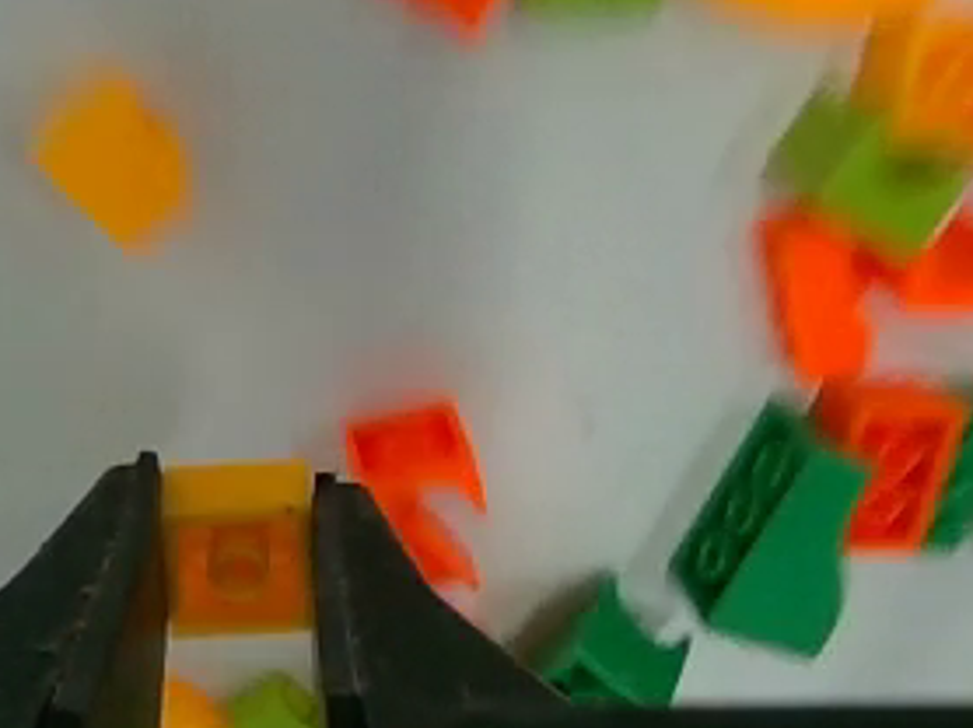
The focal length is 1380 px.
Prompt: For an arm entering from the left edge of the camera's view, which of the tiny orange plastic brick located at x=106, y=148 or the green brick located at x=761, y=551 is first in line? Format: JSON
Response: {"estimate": "the tiny orange plastic brick"}

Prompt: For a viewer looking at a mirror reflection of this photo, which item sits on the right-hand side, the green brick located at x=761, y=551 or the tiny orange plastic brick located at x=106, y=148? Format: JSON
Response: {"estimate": "the tiny orange plastic brick"}

